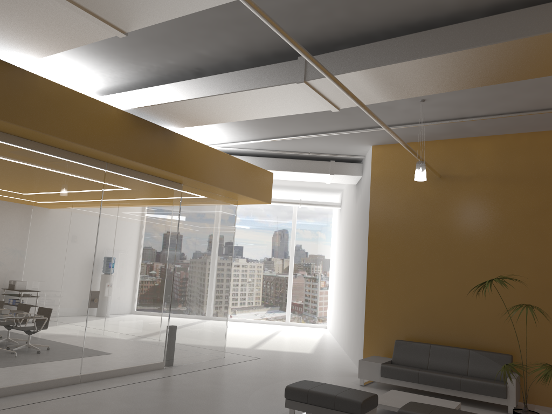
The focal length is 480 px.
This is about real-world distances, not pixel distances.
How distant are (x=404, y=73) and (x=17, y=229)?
515 cm

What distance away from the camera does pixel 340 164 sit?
10903mm

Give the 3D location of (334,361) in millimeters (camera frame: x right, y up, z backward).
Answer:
(1263, -3335, -10323)

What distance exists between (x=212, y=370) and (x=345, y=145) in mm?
5102

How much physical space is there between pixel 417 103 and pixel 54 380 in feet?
21.7

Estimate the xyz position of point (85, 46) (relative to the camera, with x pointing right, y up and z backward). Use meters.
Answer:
(-2.47, 2.08, -6.19)

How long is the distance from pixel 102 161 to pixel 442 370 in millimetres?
6420

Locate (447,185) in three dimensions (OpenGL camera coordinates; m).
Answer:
(3.18, 0.40, -8.85)

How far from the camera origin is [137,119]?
727 cm

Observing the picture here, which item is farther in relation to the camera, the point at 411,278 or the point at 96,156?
the point at 411,278

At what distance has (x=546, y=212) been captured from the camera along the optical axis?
795cm

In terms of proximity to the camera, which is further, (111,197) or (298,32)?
(111,197)

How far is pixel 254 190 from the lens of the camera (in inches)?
392

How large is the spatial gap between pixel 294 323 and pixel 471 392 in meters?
10.4

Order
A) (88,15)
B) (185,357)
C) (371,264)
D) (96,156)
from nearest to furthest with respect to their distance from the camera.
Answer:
(88,15)
(96,156)
(185,357)
(371,264)

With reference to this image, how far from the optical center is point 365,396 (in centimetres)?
560

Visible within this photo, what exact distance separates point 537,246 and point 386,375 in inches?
130

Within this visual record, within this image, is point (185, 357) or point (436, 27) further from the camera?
point (185, 357)

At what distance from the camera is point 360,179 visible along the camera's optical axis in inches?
439

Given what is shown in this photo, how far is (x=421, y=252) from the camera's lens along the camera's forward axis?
8912 mm

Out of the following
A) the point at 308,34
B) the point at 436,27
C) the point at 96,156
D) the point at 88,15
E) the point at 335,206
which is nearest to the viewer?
the point at 88,15

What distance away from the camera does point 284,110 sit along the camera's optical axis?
667 cm

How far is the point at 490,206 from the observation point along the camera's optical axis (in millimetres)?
8409
